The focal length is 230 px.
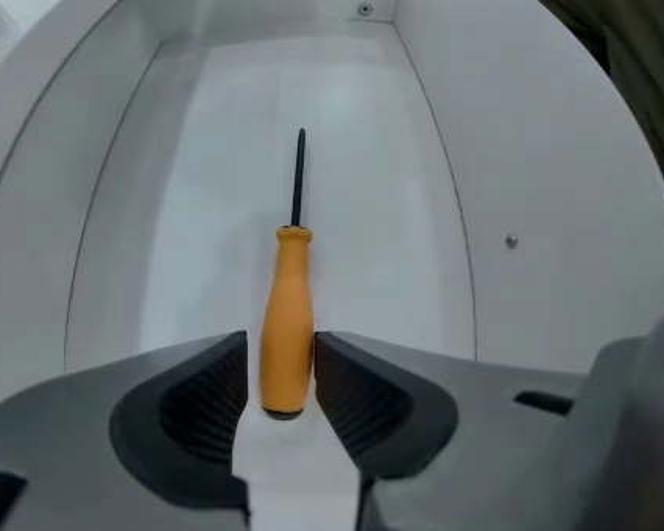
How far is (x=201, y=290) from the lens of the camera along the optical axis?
12.8cm

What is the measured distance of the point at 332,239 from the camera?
5.59 inches

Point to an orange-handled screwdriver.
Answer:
[287, 310]

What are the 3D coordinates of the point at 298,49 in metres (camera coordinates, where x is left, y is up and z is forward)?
(0.022, 0.203, 0.164)

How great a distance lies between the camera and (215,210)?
135 mm

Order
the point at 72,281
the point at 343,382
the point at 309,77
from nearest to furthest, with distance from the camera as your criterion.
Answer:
the point at 343,382 < the point at 72,281 < the point at 309,77

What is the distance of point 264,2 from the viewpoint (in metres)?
0.138

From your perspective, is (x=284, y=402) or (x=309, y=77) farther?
(x=309, y=77)

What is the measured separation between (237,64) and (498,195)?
0.232 meters

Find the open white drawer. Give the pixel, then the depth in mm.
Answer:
(200, 170), 137 mm

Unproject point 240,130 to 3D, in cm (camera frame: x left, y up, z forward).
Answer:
(6.5, 10.0, 14.5)

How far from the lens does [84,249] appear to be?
11.8 centimetres

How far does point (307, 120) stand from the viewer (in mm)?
153

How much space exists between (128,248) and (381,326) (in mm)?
171

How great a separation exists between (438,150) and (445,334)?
0.415 feet

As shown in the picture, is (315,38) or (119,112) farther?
(315,38)

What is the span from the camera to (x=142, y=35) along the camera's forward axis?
117 mm

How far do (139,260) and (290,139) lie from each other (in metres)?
0.136

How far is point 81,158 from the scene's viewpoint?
0.337 feet
